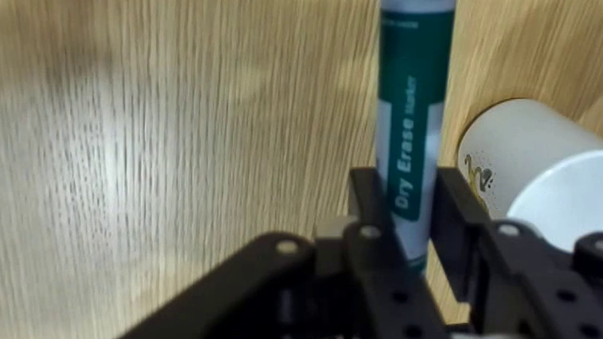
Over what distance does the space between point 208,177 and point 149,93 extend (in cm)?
7.1

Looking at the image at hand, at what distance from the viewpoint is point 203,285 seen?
10.9 cm

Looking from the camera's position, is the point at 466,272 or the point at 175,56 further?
the point at 175,56

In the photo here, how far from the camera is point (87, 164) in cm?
35.7

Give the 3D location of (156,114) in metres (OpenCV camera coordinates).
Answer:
(-0.087, -0.033, 0.347)

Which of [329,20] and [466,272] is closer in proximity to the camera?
[466,272]

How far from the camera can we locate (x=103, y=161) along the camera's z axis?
358mm

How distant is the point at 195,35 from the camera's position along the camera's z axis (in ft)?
1.064

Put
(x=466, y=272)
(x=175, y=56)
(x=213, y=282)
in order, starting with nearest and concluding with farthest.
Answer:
(x=213, y=282)
(x=466, y=272)
(x=175, y=56)

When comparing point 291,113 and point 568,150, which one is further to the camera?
point 291,113

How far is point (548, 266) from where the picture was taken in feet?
0.363

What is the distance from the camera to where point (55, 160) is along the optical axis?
13.80 inches

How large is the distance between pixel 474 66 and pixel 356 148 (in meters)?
0.092

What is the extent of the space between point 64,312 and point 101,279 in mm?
40

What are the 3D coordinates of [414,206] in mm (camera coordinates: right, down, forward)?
(31, 10, 158)

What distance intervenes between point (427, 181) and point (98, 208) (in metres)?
0.276

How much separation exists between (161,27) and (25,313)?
23.4cm

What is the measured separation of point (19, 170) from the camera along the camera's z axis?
1.147 feet

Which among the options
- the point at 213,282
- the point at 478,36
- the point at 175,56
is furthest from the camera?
the point at 478,36

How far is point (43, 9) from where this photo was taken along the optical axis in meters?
0.300

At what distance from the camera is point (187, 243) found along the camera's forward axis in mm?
405

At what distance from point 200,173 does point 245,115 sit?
1.97 inches

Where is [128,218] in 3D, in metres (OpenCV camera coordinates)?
(-0.114, 0.032, 0.385)
